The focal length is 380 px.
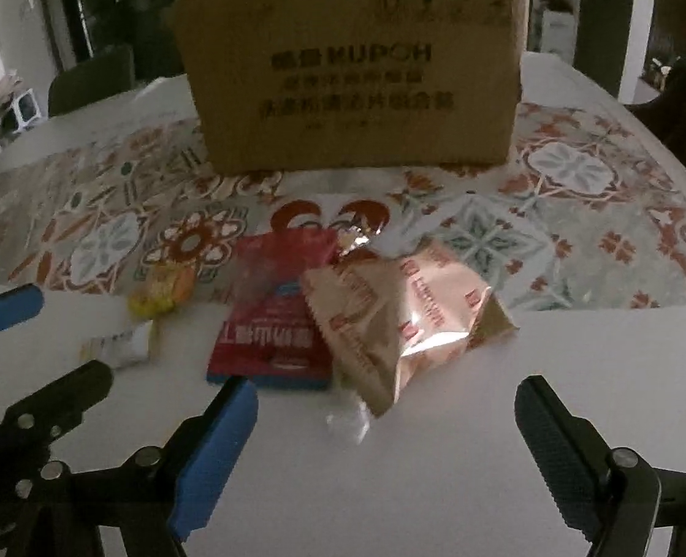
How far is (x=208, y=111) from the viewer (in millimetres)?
243

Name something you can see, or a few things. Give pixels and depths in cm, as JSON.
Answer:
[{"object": "red packet", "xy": [277, 317], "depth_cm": 16.0}, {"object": "patterned tile-print cloth", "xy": [565, 194], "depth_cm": 22.5}, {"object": "yellow packet", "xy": [163, 289], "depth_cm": 18.3}, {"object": "tan crinkled bag", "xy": [412, 317], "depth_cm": 13.3}, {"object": "brown cardboard box", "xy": [357, 65], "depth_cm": 20.9}]

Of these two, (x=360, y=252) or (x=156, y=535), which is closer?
(x=156, y=535)

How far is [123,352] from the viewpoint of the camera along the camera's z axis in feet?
0.554

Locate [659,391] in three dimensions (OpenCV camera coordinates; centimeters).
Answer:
(14.2, 5.3, 12.1)

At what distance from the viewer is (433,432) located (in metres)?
0.134

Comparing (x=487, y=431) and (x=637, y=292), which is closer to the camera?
(x=487, y=431)

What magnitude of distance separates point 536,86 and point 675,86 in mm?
282

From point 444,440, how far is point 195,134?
1.267 ft

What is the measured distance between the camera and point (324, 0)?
0.178 metres

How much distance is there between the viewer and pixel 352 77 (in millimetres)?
216

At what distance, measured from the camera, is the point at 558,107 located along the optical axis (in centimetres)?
33.4

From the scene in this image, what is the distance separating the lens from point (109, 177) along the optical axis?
0.343 m

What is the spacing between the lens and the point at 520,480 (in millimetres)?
114

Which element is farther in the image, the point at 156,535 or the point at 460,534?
the point at 460,534

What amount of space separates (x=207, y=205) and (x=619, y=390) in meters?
0.279

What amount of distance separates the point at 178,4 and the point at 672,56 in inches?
105.55

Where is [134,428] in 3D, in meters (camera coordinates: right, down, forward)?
(-0.099, 0.069, 0.148)
